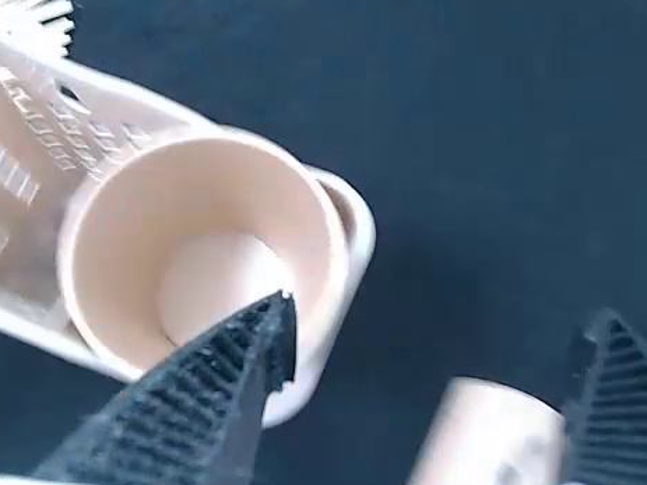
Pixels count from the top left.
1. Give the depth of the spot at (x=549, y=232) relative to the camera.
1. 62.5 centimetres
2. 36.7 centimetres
2.
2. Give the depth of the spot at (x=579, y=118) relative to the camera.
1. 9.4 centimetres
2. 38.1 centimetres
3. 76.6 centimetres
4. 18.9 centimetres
2.
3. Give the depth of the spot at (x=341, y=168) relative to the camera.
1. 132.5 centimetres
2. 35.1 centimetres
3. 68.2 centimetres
2.
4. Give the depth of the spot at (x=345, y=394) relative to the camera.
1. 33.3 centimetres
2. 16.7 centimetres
1.
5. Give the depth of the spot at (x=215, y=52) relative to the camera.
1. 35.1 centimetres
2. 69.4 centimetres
1.
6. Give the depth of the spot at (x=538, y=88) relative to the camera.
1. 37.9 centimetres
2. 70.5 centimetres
1.
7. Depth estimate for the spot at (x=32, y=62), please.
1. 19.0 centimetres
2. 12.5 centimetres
1.
